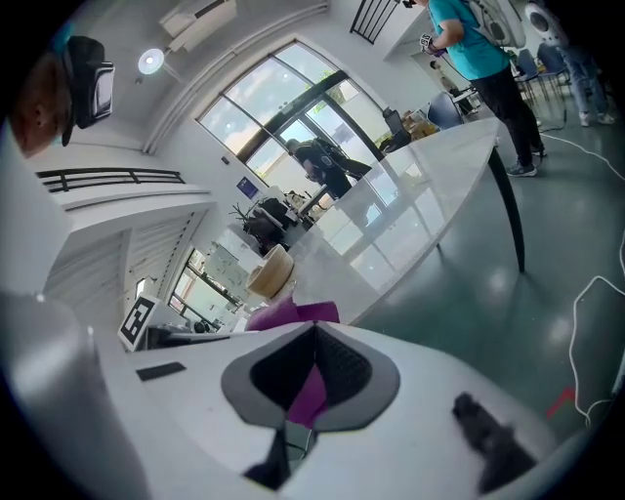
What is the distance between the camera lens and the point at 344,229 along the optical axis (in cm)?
44.6

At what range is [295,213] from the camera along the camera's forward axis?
2978mm

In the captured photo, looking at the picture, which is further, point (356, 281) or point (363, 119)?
point (363, 119)

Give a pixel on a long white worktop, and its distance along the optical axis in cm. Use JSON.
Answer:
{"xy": [421, 195], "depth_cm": 25.8}

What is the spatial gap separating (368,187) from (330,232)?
0.261 metres

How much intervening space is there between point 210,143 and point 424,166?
4.173 metres

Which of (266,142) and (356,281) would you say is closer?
(356,281)

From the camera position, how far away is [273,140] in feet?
9.566

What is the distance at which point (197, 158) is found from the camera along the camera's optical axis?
8.492ft

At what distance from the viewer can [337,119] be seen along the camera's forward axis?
2.846 meters

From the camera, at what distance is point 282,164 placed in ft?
10.224

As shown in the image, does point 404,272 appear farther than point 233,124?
No

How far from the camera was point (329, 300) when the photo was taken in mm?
254

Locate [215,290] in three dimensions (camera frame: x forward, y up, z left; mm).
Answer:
(3950, -1237, 3090)

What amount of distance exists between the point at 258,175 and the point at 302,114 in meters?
1.807

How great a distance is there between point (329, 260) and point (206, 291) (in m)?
5.125

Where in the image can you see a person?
[478,48]

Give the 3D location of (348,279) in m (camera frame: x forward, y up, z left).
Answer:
(0.261, -0.053, -0.058)

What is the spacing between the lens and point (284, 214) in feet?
9.787
